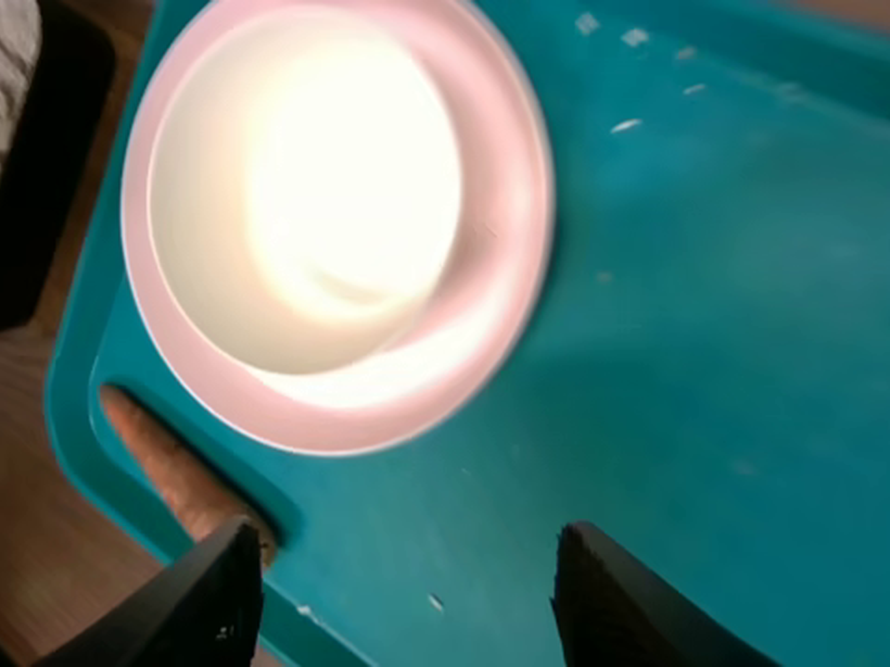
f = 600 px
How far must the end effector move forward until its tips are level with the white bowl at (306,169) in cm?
17

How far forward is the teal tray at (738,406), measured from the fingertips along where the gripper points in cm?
10

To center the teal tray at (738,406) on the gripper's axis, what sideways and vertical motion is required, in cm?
right by 11 / down by 3

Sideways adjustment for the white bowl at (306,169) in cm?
left by 4

